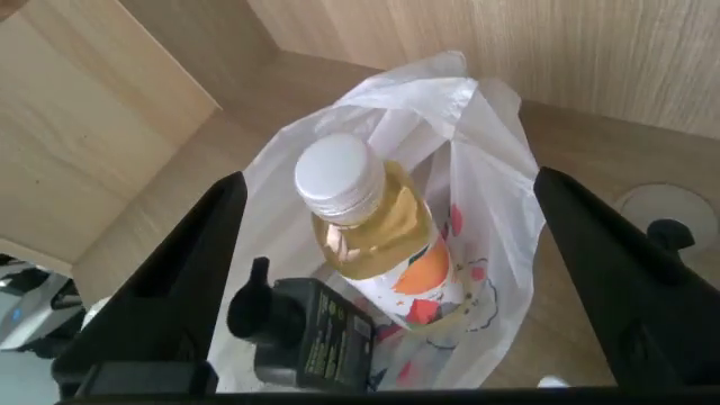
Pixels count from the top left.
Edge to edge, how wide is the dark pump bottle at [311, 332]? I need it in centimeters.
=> 6.2cm
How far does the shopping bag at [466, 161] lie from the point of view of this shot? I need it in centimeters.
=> 28.2cm
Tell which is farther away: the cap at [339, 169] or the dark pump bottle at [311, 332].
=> the dark pump bottle
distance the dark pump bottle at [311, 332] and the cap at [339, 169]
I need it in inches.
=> 4.2in
